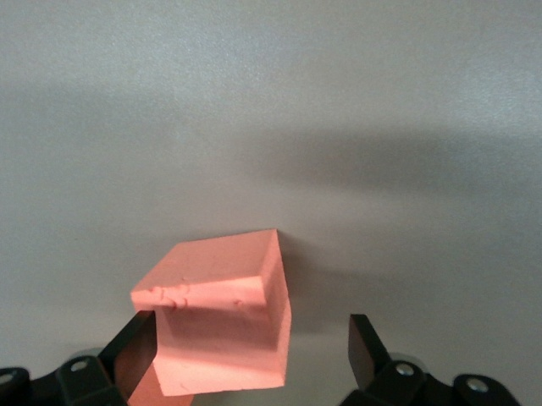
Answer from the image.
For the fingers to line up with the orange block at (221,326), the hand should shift 1.3 cm to the left.
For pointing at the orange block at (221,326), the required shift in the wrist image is up.
